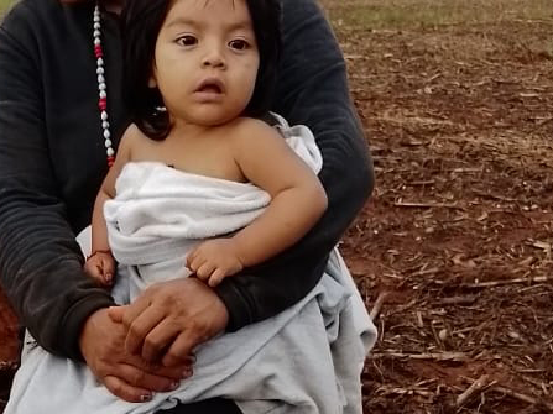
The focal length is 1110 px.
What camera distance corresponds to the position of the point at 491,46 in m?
10.0

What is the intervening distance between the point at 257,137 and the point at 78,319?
0.38 m

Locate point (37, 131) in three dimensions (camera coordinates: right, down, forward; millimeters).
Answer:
(-415, -131, 1903)

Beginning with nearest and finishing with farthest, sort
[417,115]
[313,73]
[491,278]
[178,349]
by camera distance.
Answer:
[178,349] → [313,73] → [491,278] → [417,115]

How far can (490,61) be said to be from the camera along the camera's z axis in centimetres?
879

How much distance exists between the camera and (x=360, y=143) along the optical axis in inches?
71.7

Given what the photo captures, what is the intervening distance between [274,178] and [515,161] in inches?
134

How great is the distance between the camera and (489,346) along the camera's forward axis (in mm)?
2900

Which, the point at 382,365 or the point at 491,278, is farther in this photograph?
the point at 491,278

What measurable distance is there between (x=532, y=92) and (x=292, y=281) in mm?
5599

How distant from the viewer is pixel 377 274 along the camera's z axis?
3.47 meters

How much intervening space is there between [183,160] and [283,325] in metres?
0.29

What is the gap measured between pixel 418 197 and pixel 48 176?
8.63 ft

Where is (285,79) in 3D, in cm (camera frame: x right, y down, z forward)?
(1, -22, 189)

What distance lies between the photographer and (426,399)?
8.47 feet

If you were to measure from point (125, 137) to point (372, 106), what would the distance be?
4.83 metres

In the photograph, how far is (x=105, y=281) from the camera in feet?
5.61

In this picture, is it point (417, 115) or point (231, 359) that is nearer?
point (231, 359)

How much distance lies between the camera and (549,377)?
2.72m

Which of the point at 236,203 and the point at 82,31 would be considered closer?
the point at 236,203

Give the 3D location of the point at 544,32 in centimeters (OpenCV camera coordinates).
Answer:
(278, -182, 1178)

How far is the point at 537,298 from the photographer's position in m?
3.20

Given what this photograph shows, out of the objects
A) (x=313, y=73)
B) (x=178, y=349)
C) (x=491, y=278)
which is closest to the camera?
(x=178, y=349)
